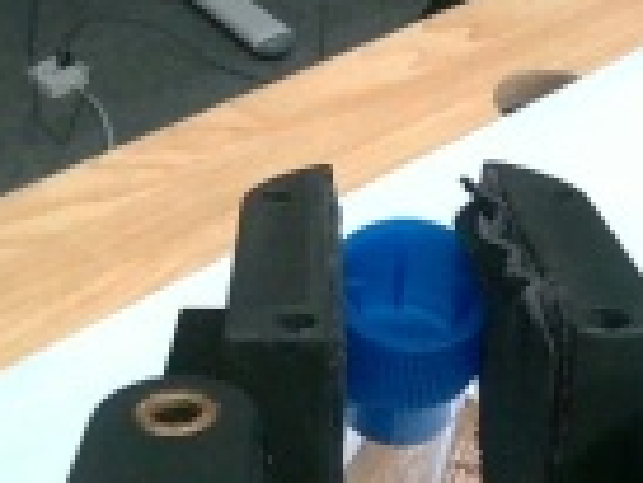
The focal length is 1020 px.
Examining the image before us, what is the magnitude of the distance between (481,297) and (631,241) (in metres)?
0.26

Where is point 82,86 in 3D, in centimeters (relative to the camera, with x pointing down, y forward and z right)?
(-22.8, 149.1, -35.1)

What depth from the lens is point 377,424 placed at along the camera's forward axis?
0.10m

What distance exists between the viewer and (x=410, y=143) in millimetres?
411

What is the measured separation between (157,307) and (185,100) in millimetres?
1209

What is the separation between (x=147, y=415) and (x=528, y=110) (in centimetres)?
34.5

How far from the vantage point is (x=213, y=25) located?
165.1 cm

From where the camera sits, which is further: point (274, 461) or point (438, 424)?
point (438, 424)

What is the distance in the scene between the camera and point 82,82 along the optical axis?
1.49 metres

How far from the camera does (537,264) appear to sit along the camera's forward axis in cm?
8.2

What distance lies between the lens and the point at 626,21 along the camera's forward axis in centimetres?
49.0

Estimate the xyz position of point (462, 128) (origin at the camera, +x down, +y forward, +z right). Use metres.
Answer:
(-0.046, 0.417, 0.058)

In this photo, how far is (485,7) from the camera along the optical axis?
0.50 meters

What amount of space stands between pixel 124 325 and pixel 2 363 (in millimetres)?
45

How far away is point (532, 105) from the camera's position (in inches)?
15.70

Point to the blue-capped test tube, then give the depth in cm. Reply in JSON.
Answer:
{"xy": [396, 410], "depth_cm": 9.3}
